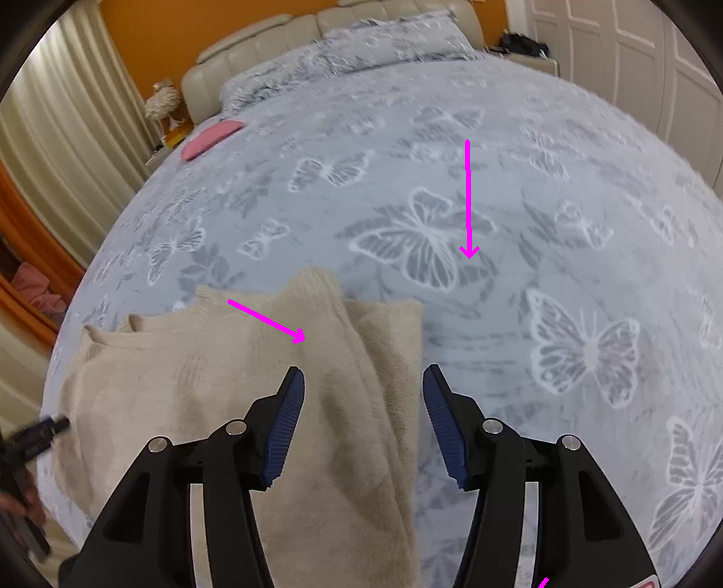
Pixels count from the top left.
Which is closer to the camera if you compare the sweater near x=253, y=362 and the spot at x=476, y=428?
The spot at x=476, y=428, I think.
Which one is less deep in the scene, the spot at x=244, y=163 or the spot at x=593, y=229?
I'd say the spot at x=593, y=229.
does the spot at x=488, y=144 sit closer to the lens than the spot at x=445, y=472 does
No
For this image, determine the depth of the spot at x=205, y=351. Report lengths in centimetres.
It's 22.8 centimeters away.
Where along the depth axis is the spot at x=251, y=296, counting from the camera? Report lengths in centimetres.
I'd say 25.0 centimeters.
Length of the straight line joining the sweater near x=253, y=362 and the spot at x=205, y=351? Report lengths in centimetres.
Just about 7.9 centimeters.
